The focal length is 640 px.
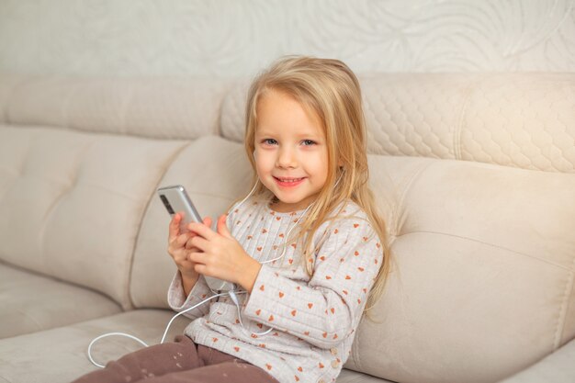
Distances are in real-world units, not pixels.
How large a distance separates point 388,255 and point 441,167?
0.70ft

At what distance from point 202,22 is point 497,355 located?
1.42 metres

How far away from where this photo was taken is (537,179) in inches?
44.1

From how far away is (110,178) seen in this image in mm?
1729

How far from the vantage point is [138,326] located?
1435 millimetres

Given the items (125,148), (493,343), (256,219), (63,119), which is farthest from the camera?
(63,119)

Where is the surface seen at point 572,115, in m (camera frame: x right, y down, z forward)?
(0.51, -0.14, 1.13)

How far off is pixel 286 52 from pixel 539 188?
896mm

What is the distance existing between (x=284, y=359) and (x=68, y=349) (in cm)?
48

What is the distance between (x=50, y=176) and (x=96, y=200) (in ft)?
0.88

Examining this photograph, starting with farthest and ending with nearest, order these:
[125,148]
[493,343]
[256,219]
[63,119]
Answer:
[63,119] > [125,148] > [256,219] > [493,343]

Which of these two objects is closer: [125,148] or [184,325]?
[184,325]

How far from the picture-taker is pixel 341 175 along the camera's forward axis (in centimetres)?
123

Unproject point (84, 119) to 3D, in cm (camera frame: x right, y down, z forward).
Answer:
(-67, -24, 210)

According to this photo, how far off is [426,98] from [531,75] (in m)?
0.20

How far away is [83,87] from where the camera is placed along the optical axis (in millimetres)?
2156

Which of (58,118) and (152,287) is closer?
(152,287)

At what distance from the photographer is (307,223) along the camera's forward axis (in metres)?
1.16

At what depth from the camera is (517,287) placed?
104cm

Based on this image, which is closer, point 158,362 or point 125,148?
point 158,362

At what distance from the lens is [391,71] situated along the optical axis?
1.58 metres

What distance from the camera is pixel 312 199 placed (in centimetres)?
124

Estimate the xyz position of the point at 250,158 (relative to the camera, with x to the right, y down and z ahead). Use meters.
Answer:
(-0.08, -0.07, 1.33)
